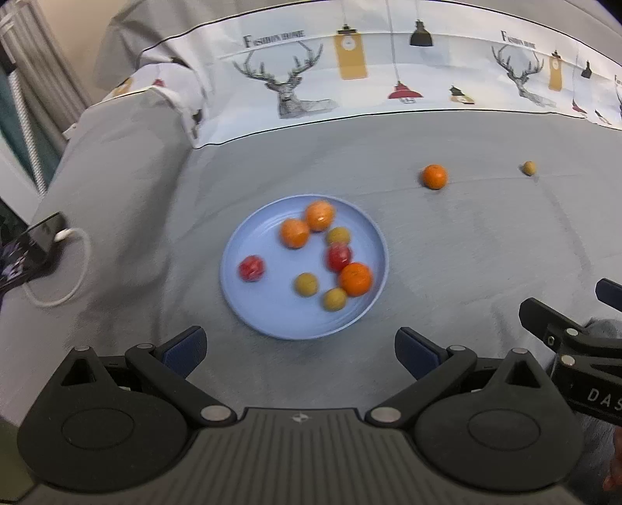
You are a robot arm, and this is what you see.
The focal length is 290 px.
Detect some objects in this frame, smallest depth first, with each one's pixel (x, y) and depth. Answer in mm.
- small yellow-green fruit: [334, 299]; 308 mm
- orange fruit: [356, 278]; 312 mm
- small yellow-green fruit: [306, 284]; 326 mm
- red round fruit: [339, 255]; 333 mm
- blue plate: [270, 305]; 333 mm
- red round fruit: [252, 269]; 338 mm
- small yellow-green fruit: [340, 234]; 352 mm
- orange fruit: [294, 233]; 355 mm
- orange fruit: [320, 215]; 359 mm
- small yellow-green fruit: [529, 168]; 374 mm
- orange fruit: [434, 176]; 381 mm

